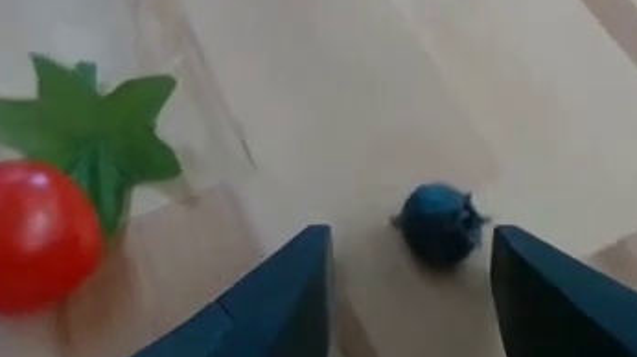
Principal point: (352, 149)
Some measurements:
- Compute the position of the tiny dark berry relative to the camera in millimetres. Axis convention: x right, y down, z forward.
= (14, 14, 110)
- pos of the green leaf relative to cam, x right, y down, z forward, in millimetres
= (-58, -6, 114)
